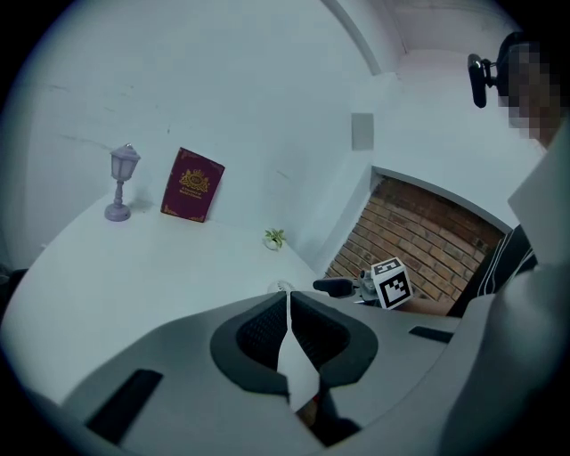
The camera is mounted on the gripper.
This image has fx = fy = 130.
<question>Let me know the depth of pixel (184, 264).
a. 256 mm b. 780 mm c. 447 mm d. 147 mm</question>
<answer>a</answer>
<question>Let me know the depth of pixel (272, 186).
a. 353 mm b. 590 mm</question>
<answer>b</answer>
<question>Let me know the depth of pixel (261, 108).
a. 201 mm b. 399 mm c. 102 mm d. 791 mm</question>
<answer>b</answer>
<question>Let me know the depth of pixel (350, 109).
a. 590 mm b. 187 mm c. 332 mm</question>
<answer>a</answer>
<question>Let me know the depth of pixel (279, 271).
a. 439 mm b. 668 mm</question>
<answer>a</answer>
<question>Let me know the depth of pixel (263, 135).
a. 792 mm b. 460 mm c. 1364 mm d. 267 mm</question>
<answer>b</answer>
